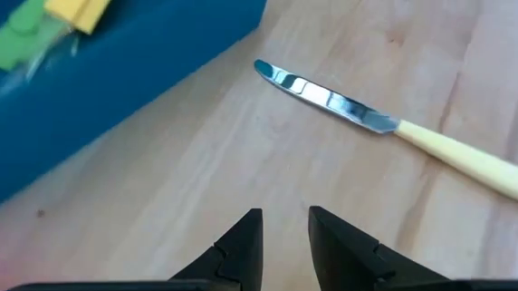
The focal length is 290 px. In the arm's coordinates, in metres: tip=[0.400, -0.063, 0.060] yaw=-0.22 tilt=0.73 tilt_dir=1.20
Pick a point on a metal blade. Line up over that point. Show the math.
Metal blade: at (339, 104)
Going straight down, the gripper lands at: (259, 239)
Offset right in the picture ~ 0.054 m
Offset up in the picture ~ 0.089 m
Picture right, in the arm's axes = (cos(yaw), sin(yaw)) = (cos(-0.22), sin(-0.22)) = (0.976, -0.218)
Picture up, in the arm's axes = (-sin(yaw), cos(yaw)) = (0.218, 0.976)
Move = offset right * picture right + offset up * picture up = 0.054 * (0.976, -0.218) + 0.089 * (0.218, 0.976) = (0.072, 0.075) m
Goal = tip + move = (0.400, -0.063) + (0.072, 0.075) = (0.472, 0.012) m
Length of the move = sqrt(0.072**2 + 0.075**2) = 0.104 m
Lined up already (within 0.02 m)? 0.104 >= 0.02, so no
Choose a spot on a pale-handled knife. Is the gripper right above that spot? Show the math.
Pale-handled knife: at (516, 181)
Going straight down, the gripper lands at: (259, 239)
Offset right in the picture ~ 0.161 m
Offset up in the picture ~ 0.034 m
Picture right, in the arm's axes = (cos(yaw), sin(yaw)) = (cos(-0.22), sin(-0.22)) = (0.976, -0.218)
Picture up, in the arm's axes = (-sin(yaw), cos(yaw)) = (0.218, 0.976)
Move = offset right * picture right + offset up * picture up = 0.161 * (0.976, -0.218) + 0.034 * (0.218, 0.976) = (0.165, -0.002) m
Goal = tip + move = (0.400, -0.063) + (0.165, -0.002) = (0.565, -0.065) m
Length of the move = sqrt(0.165**2 + (-0.002)**2) = 0.165 m
Lined up (within 0.02 m)? 0.165 >= 0.02, so no
